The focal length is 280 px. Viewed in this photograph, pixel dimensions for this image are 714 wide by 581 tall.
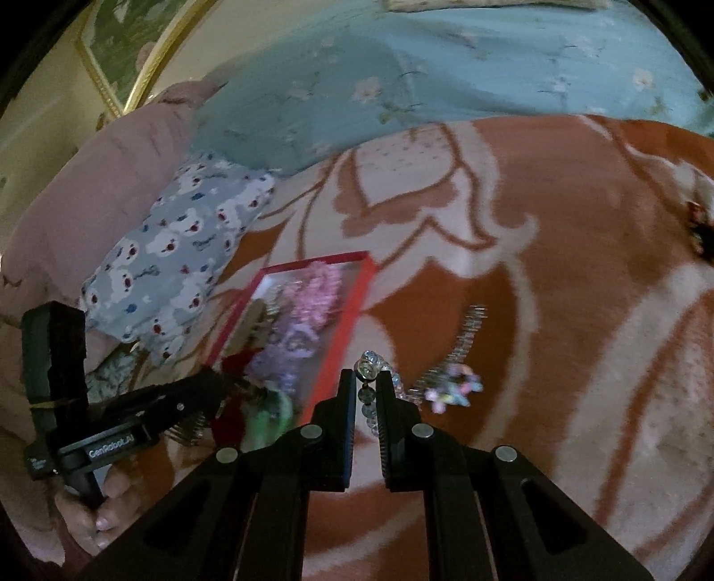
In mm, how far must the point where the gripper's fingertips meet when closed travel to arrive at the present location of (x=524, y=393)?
141

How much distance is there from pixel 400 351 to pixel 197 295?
45.4 cm

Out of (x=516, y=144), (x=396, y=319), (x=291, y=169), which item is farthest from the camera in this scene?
(x=291, y=169)

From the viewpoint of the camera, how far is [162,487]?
277mm

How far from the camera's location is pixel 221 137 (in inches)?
22.32

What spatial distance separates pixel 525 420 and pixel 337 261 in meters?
0.296

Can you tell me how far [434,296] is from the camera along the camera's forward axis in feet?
0.975

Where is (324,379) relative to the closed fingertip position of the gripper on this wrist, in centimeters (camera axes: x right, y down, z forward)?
(-3.6, 3.1, 12.6)

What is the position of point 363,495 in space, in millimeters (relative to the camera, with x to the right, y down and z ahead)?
(1, 154, 191)

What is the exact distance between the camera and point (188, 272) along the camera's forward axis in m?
0.479

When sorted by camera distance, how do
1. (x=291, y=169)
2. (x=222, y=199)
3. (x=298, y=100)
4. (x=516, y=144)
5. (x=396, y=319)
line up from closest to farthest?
(x=396, y=319), (x=516, y=144), (x=298, y=100), (x=222, y=199), (x=291, y=169)

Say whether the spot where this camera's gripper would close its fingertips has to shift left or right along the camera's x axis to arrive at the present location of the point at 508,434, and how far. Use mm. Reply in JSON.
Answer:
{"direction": "right", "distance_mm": 108}

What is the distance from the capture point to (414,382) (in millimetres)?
248

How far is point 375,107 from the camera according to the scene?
42.8cm

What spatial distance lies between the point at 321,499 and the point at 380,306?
0.699 feet

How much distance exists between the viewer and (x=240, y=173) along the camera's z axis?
584mm

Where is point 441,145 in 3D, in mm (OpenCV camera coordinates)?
(134, -276, 399)

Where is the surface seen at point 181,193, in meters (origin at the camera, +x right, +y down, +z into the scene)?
(-0.411, -0.261, 0.495)

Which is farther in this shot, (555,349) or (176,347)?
(176,347)

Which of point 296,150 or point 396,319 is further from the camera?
point 296,150

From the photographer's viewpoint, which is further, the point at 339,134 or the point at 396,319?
the point at 339,134

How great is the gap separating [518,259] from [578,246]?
74 mm

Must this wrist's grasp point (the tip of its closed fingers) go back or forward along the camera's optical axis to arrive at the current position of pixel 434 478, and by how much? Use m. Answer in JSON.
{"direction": "back", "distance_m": 0.069}

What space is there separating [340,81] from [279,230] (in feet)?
1.094

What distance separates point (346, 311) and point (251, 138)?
56.0 centimetres

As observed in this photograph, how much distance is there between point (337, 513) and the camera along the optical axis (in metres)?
0.186

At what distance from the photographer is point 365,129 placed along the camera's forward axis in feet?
1.556
